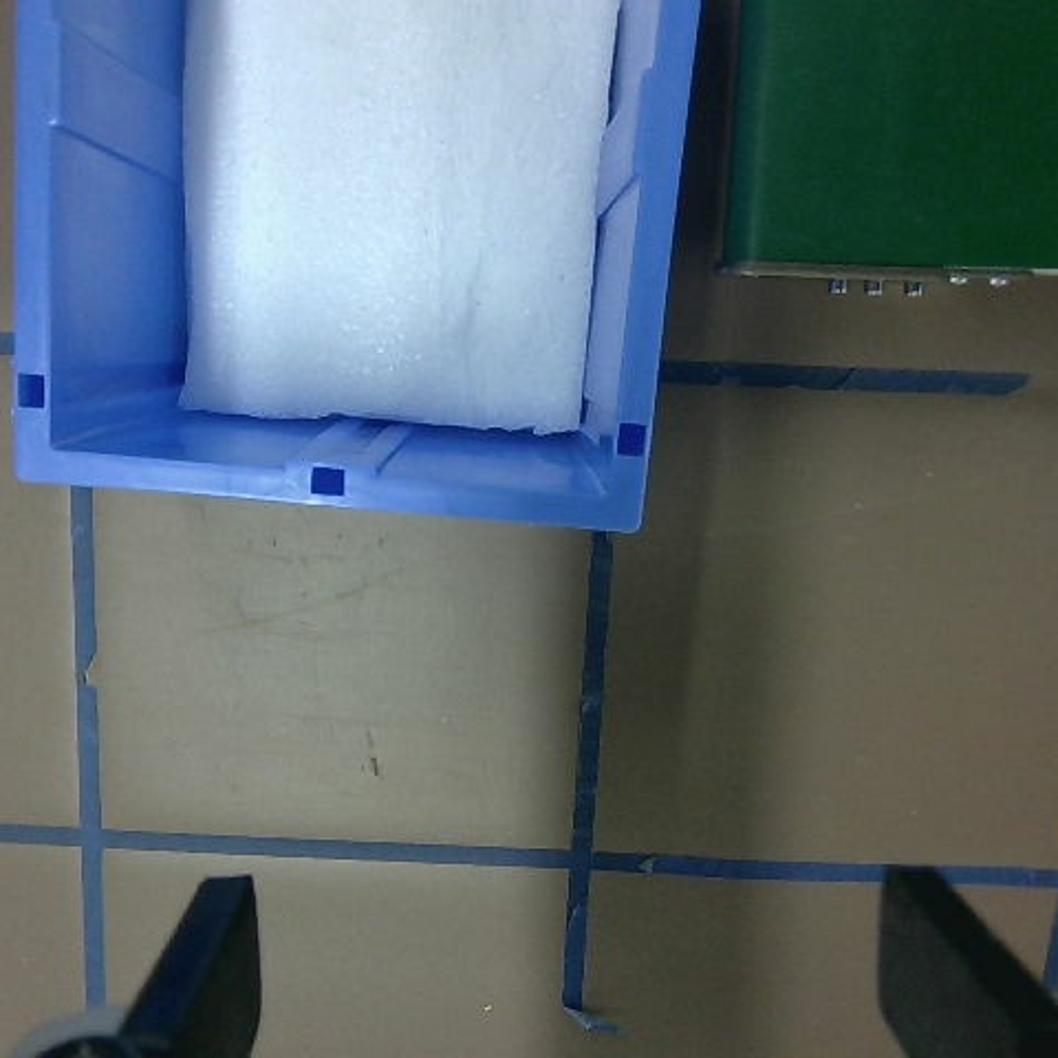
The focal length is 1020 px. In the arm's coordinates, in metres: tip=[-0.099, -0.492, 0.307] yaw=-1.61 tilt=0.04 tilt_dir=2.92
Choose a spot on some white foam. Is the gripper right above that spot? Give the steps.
White foam: at (391, 159)
Where the gripper would land: (518, 558)
Error right in the picture ≈ -0.049 m
Error up in the picture ≈ 0.167 m
Picture right, in the arm's axes = (cos(yaw), sin(yaw)) = (cos(-1.61), sin(-1.61)) = (-0.039, -0.999)
Picture up, in the arm's axes = (-sin(yaw), cos(yaw)) = (0.999, -0.039)
Move = error right × picture right + error up × picture up = -0.049 × (-0.039, -0.999) + 0.167 × (0.999, -0.039) = (0.169, 0.042) m
Goal = tip + move = (-0.099, -0.492) + (0.169, 0.042) = (0.070, -0.450) m
Length of the move = √(0.169² + 0.042²) = 0.174 m
Lined up (within 0.02 m)? 0.174 ≥ 0.02, so no
